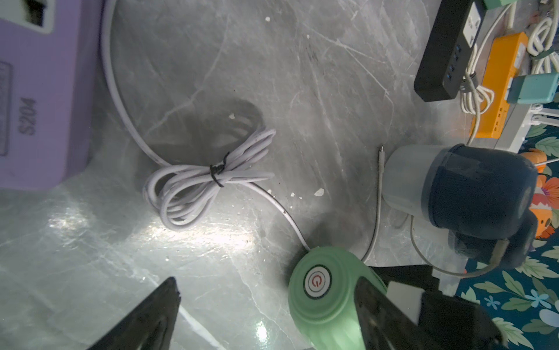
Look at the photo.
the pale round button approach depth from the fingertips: 5.4 centimeters
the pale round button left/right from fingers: 4.2 centimeters to the right
